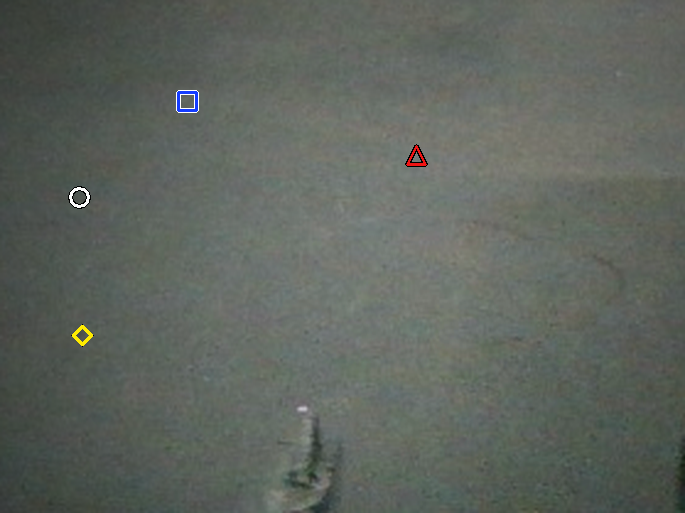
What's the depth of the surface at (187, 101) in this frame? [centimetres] 71.9
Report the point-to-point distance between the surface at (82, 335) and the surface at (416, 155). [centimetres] 24.8
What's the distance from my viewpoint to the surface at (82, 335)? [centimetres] 49.1
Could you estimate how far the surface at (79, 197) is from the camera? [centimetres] 60.5
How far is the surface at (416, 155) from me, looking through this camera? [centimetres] 63.5
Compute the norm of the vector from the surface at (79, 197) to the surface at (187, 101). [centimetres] 14.5
